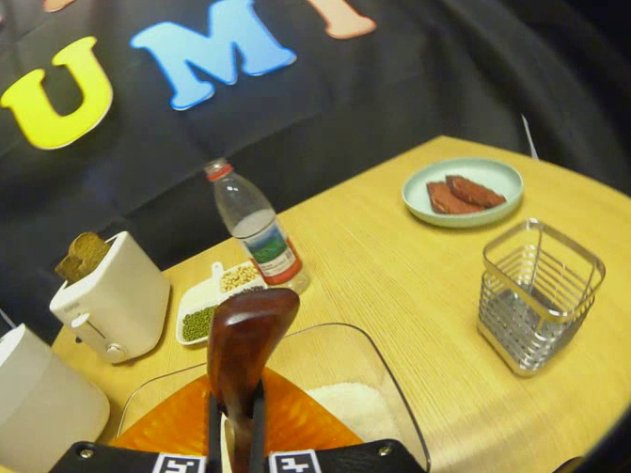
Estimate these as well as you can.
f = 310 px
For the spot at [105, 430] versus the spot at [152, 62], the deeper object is the spot at [152, 62].
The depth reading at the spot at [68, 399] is 21.0 cm.
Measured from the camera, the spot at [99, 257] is 40.4 cm away.
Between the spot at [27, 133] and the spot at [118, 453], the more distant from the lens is the spot at [27, 133].
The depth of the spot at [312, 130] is 73.3 cm.
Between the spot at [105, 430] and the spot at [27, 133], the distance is 81.5 cm.
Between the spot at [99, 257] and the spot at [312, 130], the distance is 59.0 cm.
